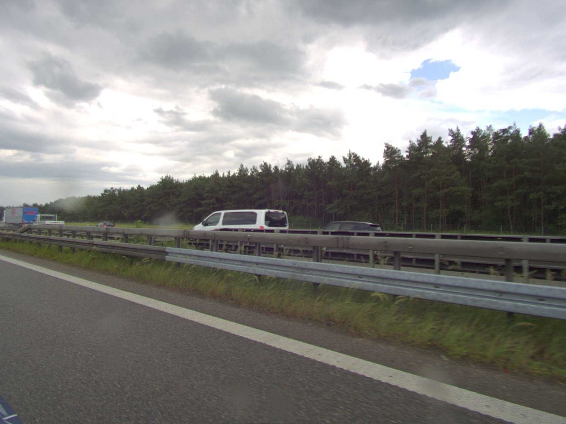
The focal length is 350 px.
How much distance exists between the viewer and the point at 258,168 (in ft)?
241

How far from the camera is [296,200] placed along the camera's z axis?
62576mm

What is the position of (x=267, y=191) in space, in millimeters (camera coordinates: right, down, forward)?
(-2892, -3590, 63323)

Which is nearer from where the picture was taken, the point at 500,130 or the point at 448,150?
the point at 448,150

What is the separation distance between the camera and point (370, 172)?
54.5 meters

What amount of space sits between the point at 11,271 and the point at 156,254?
510 centimetres

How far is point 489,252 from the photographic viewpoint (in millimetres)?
4135

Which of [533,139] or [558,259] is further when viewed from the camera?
[533,139]

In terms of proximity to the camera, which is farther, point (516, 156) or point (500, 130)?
point (500, 130)

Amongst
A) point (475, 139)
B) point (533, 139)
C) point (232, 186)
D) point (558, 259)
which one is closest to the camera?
point (558, 259)

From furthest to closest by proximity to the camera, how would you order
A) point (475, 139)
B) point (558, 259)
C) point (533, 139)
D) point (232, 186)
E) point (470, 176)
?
point (232, 186) > point (475, 139) > point (470, 176) > point (533, 139) > point (558, 259)

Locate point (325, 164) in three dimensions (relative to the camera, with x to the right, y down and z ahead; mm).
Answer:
(6808, -7470, 57543)

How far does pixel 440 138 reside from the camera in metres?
46.6

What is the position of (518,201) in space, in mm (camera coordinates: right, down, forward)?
(26273, -1146, 41270)

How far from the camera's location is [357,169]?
5406cm

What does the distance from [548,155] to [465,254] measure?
4745 cm

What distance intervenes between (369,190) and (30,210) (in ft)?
194

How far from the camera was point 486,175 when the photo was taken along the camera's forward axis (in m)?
48.3

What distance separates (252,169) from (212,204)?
11829mm

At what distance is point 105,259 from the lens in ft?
33.2

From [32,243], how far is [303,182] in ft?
147

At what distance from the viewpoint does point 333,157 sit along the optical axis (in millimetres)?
60985

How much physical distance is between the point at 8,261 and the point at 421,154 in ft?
148
